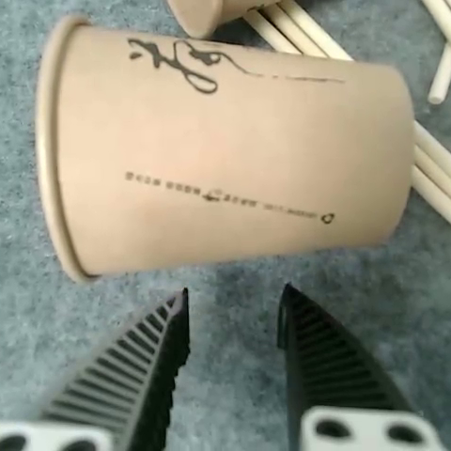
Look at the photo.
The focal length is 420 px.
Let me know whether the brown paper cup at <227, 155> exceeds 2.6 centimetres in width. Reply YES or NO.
YES.

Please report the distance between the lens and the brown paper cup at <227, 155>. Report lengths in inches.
It's 4 inches away.

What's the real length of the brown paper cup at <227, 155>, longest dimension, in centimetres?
It's 8 centimetres long.

